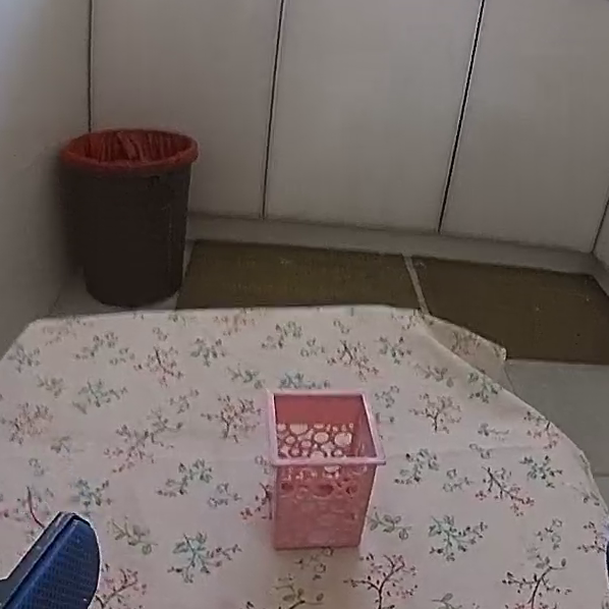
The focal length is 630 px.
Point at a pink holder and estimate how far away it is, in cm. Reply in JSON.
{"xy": [324, 471], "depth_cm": 41.8}
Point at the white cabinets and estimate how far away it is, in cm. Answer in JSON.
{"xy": [378, 89], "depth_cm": 122.6}
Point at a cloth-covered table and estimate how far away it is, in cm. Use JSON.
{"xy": [72, 394], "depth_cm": 56.7}
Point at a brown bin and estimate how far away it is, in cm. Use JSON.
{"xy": [130, 216], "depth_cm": 105.5}
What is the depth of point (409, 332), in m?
0.712
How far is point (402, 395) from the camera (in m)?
0.636
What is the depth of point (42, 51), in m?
0.894
